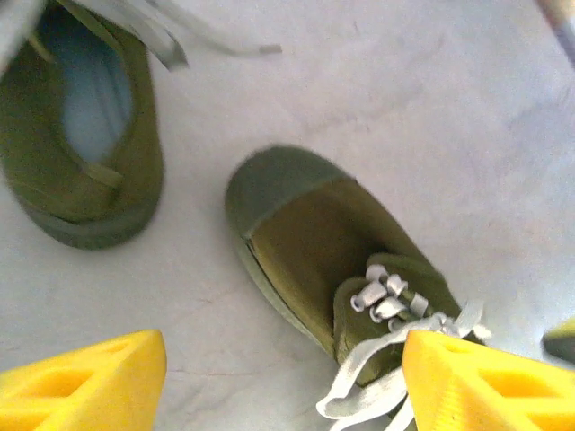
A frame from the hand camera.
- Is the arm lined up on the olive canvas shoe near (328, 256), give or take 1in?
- No
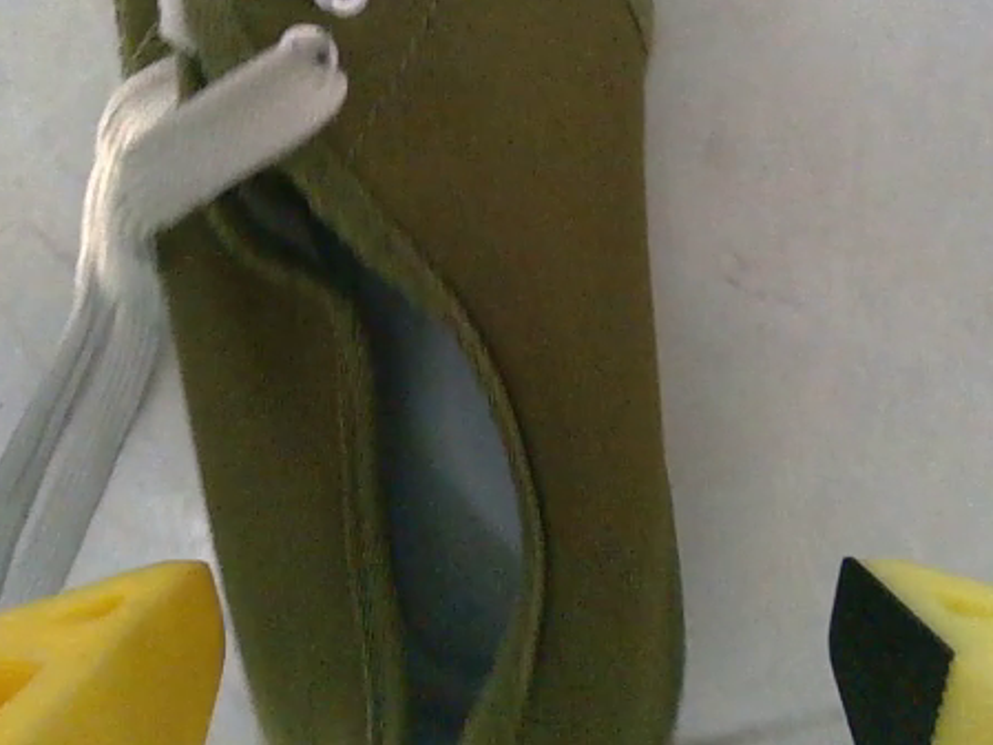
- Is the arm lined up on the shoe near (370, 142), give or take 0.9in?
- No
